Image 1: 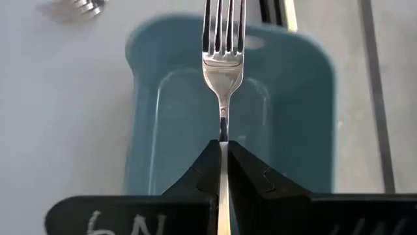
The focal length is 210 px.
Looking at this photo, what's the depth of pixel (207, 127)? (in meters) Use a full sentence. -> From where the picture was taken, pixel (207, 127) is about 0.221 metres away.
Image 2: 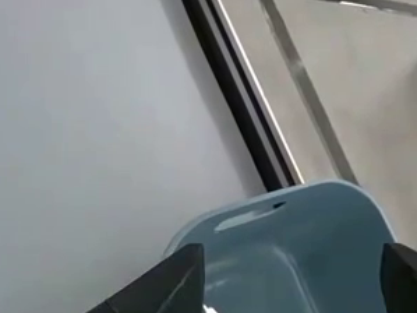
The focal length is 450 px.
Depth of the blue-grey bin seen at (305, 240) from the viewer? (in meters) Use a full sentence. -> The distance between the lens and the blue-grey bin seen at (305, 240) is 0.279 metres.
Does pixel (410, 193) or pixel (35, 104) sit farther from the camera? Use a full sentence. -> Measured from the camera, the farther of pixel (410, 193) and pixel (35, 104) is pixel (410, 193).
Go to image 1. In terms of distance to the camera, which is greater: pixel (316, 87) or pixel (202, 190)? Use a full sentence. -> Ranking pixel (316, 87) and pixel (202, 190) by depth, the farther comes out as pixel (316, 87).
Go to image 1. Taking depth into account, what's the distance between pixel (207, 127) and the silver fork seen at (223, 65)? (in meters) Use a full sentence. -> The straight-line distance between pixel (207, 127) and the silver fork seen at (223, 65) is 0.115 metres.
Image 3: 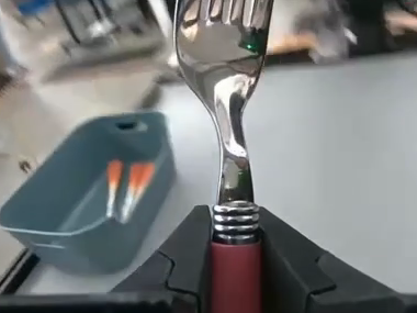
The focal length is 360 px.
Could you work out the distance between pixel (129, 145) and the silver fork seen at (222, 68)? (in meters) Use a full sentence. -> Measured point to point, pixel (129, 145) and the silver fork seen at (222, 68) are 0.415 metres apart.
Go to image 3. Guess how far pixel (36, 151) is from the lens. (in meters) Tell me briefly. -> The picture puts pixel (36, 151) at a depth of 2.594 metres.
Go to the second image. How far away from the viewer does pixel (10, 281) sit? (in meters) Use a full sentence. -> From where the picture was taken, pixel (10, 281) is about 0.226 metres away.
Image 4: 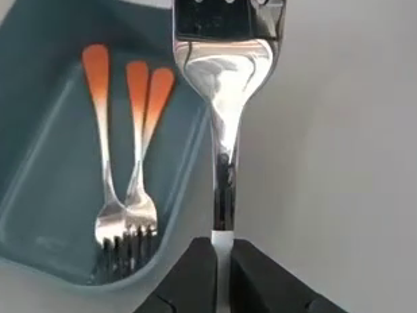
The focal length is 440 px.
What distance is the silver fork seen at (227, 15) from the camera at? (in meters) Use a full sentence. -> The camera sees the silver fork seen at (227, 15) at a depth of 0.099 metres.
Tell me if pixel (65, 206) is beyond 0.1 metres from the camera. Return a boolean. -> true
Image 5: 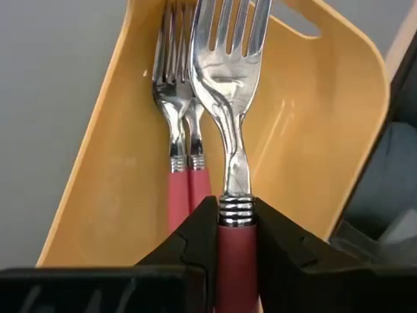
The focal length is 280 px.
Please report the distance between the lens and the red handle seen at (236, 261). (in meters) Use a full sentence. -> The red handle seen at (236, 261) appears at a camera distance of 0.081 metres.
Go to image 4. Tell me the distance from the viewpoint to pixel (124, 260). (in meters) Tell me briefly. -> Looking through the camera, pixel (124, 260) is about 0.262 metres away.
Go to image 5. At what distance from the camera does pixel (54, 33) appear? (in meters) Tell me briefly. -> The z-distance from the camera to pixel (54, 33) is 0.163 metres.
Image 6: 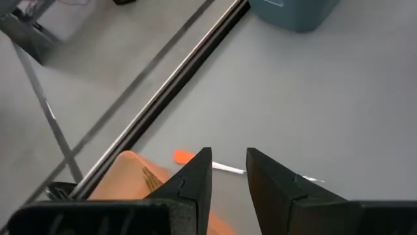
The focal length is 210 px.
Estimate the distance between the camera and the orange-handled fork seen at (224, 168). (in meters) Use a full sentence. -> Along the camera's viewing axis, the orange-handled fork seen at (224, 168) is 0.284 metres out.
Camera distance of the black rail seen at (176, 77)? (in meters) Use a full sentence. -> The black rail seen at (176, 77) appears at a camera distance of 0.357 metres.
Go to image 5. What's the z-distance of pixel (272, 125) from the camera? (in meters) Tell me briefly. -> The distance from the camera to pixel (272, 125) is 0.216 metres.
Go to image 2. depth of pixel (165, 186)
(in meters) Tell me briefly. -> Pixel (165, 186) sits 0.288 metres from the camera.
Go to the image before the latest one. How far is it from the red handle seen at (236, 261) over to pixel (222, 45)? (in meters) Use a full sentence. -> Pixel (222, 45) lies at a distance from the red handle seen at (236, 261) of about 0.069 metres.
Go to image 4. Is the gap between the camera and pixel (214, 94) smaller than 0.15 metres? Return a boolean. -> true
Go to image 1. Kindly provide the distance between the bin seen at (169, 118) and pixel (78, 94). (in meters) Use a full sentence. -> As the crow flies, the bin seen at (169, 118) to pixel (78, 94) is 0.091 metres.
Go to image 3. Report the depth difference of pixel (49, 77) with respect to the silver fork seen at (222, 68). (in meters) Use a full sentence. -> Compared with the silver fork seen at (222, 68), pixel (49, 77) is farther from the lens by 3.862 metres.
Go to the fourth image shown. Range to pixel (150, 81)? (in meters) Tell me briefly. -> The distance from the camera to pixel (150, 81) is 0.337 metres.
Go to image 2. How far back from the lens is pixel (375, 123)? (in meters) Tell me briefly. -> The distance from the camera to pixel (375, 123) is 1.850 metres.
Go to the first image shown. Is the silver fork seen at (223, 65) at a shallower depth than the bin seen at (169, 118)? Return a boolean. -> true
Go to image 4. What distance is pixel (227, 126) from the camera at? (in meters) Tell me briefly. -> The depth of pixel (227, 126) is 0.099 metres.
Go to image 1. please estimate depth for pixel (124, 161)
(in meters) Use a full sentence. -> Seen from the camera, pixel (124, 161) lies at a depth of 0.207 metres.
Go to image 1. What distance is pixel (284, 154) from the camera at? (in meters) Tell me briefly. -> The z-distance from the camera to pixel (284, 154) is 0.198 metres.
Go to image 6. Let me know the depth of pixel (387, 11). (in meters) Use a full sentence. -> From where the picture was taken, pixel (387, 11) is about 0.282 metres away.
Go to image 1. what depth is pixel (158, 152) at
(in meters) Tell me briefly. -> Measured from the camera, pixel (158, 152) is 0.212 metres away.
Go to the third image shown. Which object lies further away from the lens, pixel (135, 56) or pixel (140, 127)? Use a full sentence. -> Given pixel (135, 56) and pixel (140, 127), the farther one from the lens is pixel (135, 56).
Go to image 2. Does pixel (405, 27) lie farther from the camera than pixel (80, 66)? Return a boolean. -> true
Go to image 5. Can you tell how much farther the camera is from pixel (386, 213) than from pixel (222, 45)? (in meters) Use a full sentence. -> The front-to-back separation from pixel (222, 45) back to pixel (386, 213) is 0.377 metres.
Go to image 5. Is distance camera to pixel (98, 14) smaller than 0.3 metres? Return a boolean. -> true
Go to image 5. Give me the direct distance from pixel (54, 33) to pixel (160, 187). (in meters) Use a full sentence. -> The real-world distance between pixel (54, 33) and pixel (160, 187) is approximately 0.117 metres.
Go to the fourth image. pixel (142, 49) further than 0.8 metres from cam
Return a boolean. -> false
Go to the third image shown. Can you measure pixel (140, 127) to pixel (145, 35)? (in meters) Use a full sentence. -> A string stretched from pixel (140, 127) to pixel (145, 35) would measure 3.920 metres.
